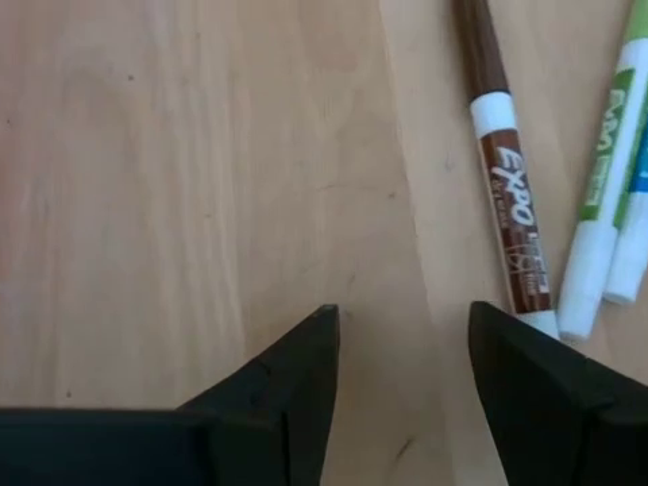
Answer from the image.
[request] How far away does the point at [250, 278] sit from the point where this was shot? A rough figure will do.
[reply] Roughly 11 cm.
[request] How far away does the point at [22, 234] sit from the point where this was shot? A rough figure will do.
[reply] Roughly 12 cm.
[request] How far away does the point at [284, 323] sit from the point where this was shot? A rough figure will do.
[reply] Roughly 11 cm.
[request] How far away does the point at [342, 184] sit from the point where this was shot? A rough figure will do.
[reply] Roughly 12 cm.
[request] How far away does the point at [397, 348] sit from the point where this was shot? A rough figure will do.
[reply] Roughly 11 cm.
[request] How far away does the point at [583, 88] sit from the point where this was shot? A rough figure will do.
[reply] Roughly 13 cm.
